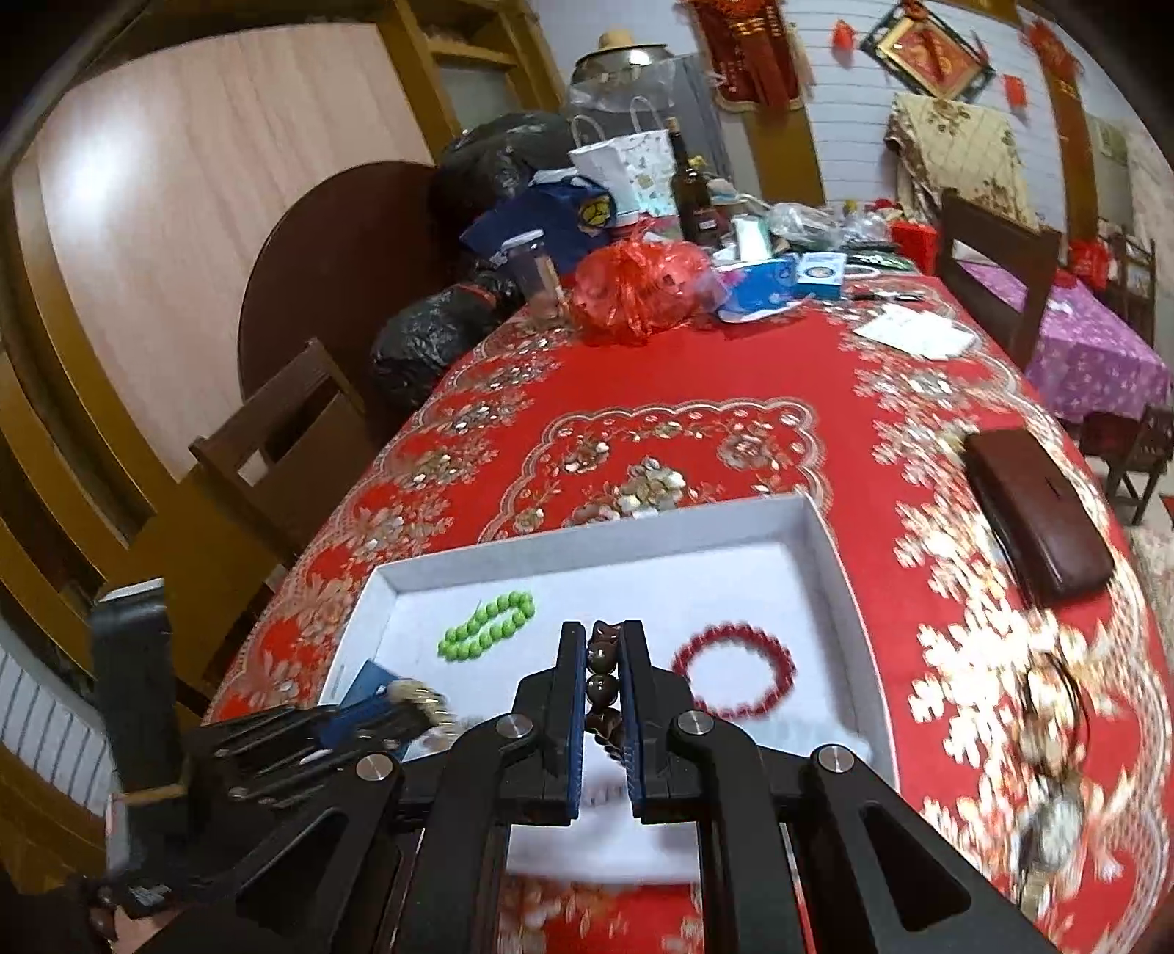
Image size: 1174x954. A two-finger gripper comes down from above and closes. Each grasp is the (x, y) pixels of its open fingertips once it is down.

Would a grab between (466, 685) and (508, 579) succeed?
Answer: No

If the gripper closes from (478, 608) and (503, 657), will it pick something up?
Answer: Yes

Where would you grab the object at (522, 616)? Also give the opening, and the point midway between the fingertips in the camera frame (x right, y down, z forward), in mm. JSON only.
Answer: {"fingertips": [[468, 602], [515, 666]], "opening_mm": 76, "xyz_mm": [-70, 77, 305]}

